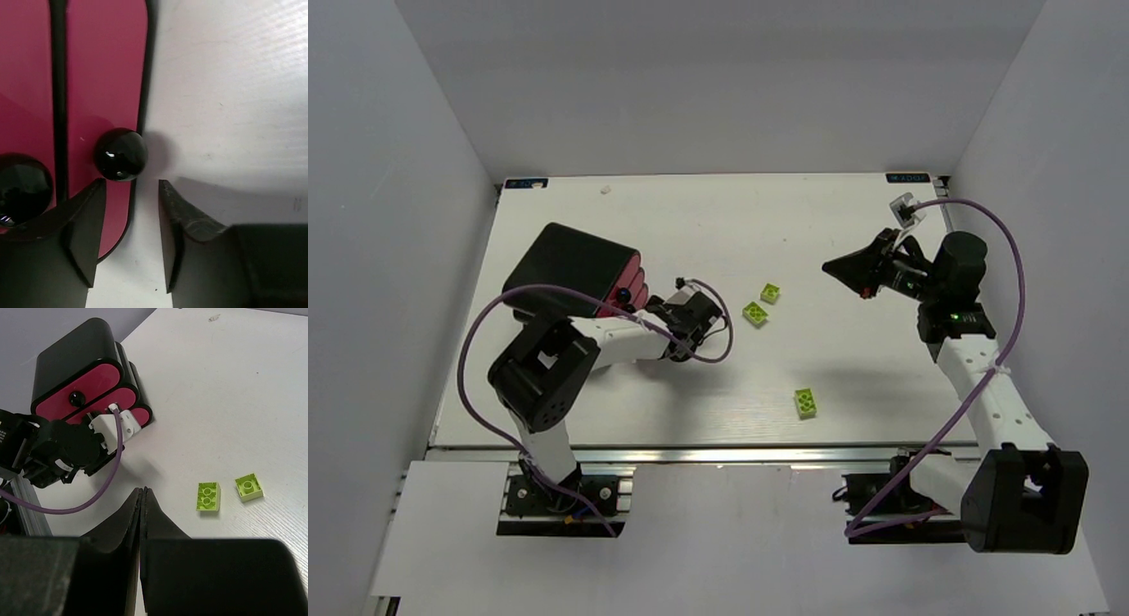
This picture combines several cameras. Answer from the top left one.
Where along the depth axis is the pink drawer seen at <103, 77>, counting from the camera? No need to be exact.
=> 12 cm
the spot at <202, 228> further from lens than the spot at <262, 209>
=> no
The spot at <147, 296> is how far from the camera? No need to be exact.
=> 22 cm
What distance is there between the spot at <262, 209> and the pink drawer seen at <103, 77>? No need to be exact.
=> 10 cm
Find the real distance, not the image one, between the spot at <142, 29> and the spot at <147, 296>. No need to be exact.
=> 21 cm
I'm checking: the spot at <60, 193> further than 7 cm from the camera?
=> yes
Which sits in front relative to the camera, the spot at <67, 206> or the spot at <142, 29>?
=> the spot at <67, 206>
